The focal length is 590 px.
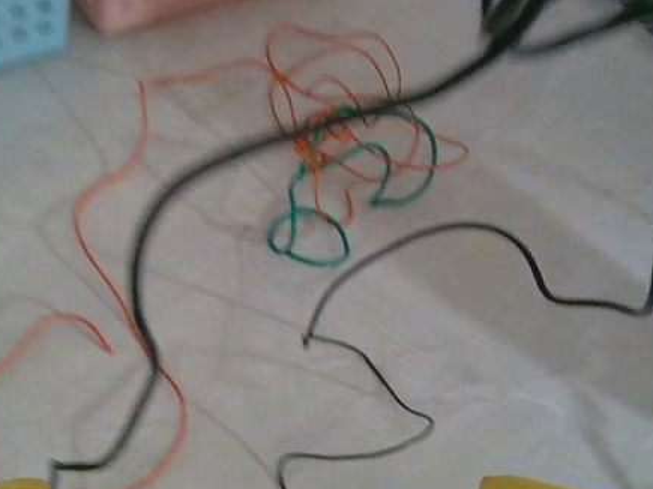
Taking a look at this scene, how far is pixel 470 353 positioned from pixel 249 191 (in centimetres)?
15.6

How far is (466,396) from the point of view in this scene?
0.327 m

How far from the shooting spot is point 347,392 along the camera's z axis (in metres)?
0.302

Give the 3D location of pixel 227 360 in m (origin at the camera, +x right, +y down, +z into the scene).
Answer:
(-0.049, 0.058, 0.285)

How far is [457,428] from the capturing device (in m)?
0.315

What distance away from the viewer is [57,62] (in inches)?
13.20

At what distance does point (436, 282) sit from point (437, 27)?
23.2cm

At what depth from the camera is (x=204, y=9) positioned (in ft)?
1.314

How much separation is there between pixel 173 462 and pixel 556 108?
0.397 meters

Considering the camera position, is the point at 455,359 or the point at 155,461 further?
the point at 455,359

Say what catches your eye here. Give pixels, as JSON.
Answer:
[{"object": "orange cable", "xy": [180, 428]}, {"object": "green cable", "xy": [306, 258]}]

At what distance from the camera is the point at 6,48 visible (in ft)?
1.005

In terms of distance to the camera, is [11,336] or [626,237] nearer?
[11,336]

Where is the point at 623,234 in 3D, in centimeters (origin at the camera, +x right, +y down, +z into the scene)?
(20.9, -0.6, 44.3)

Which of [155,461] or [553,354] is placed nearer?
[155,461]

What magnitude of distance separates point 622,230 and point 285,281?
0.265 metres

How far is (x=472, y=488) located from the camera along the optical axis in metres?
0.301

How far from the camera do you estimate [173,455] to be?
0.253 m
